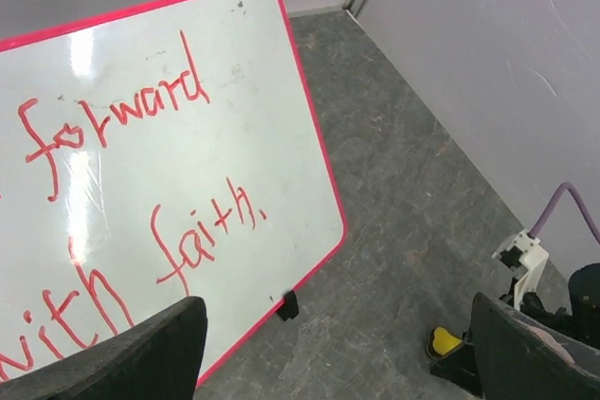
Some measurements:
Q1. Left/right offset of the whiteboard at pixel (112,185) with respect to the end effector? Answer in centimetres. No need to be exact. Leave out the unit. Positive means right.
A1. -17

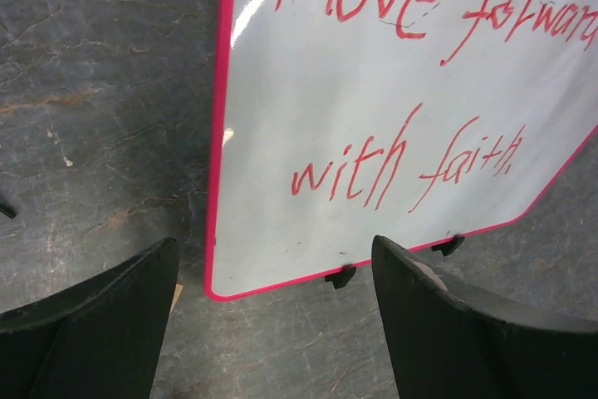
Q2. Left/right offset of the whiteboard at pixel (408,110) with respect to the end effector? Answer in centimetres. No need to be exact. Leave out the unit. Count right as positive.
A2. 9

